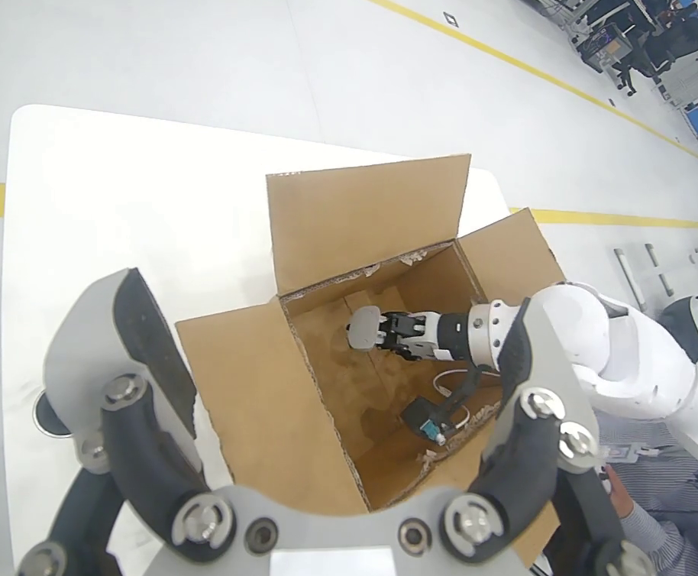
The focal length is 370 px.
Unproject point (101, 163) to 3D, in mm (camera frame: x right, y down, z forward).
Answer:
(-333, -168, 478)

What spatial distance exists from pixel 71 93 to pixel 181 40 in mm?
514

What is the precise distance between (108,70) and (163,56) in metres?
0.220

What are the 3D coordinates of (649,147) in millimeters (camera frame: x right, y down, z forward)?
(4160, -1934, 4823)

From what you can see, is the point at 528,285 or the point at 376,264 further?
the point at 528,285

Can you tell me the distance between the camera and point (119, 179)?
18.99 inches

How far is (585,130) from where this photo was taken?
11.660 feet

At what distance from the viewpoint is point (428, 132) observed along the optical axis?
2070mm

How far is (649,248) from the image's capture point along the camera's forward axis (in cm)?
337.8

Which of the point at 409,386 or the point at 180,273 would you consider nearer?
the point at 180,273

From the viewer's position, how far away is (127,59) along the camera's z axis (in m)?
1.244

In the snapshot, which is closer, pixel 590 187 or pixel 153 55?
pixel 153 55

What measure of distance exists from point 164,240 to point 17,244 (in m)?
0.158

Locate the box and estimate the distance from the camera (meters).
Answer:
(356, 228), 0.399 meters

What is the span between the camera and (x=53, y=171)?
44.3 cm

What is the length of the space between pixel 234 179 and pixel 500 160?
228.9 centimetres

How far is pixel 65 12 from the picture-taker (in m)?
1.169

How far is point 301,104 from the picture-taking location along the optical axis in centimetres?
162.0
